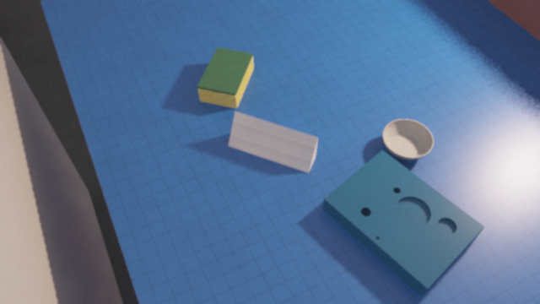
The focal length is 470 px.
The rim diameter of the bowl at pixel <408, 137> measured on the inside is 8 cm.
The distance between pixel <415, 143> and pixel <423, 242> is 21 cm.
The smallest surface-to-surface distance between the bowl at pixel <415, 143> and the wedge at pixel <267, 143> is 11 cm.
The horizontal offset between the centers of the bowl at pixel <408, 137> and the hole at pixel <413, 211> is 14 cm.
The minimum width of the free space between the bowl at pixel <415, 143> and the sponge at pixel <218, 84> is 27 cm.
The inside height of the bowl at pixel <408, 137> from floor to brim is 2 cm.
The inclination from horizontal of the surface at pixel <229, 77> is 0 degrees.
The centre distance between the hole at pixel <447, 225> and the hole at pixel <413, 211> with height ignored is 5 cm.
